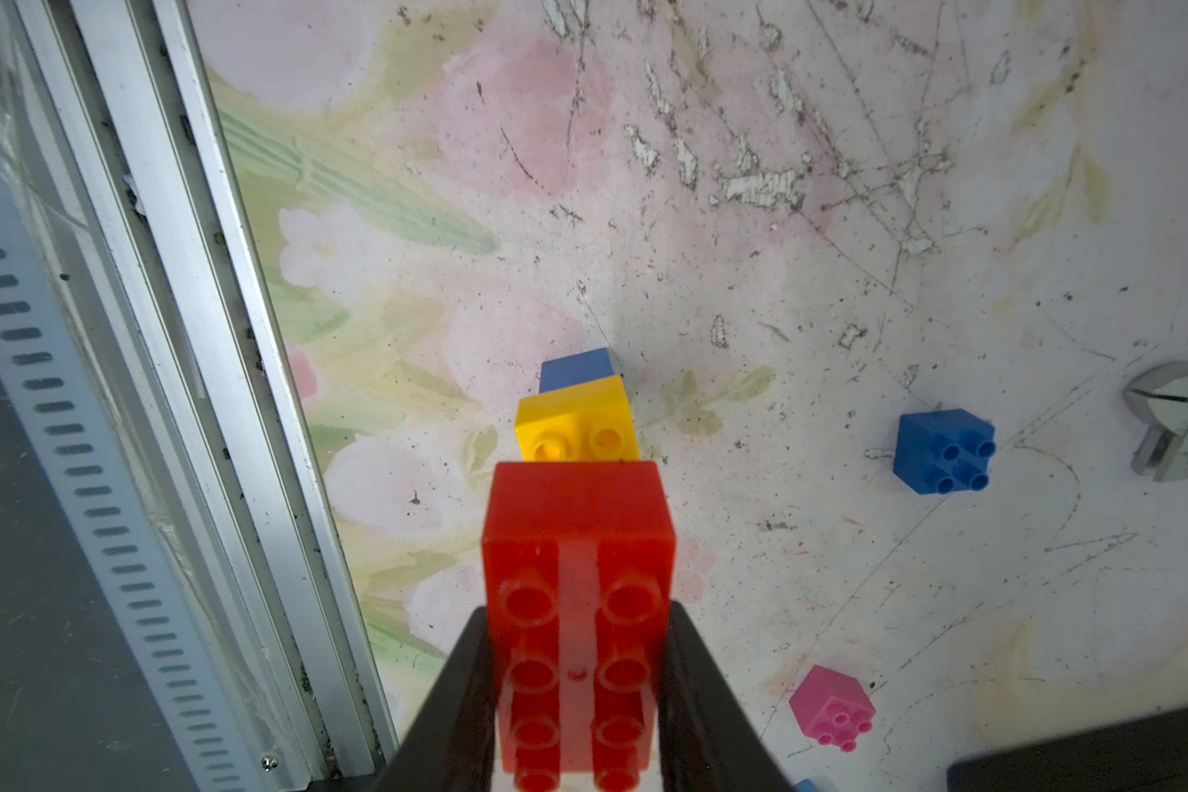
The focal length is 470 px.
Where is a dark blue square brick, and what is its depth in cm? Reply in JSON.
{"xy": [945, 442], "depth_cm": 21.5}
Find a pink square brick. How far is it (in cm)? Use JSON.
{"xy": [829, 703], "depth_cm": 27.0}
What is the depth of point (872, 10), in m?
0.18
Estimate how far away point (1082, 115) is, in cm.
19.4
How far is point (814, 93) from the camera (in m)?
0.19
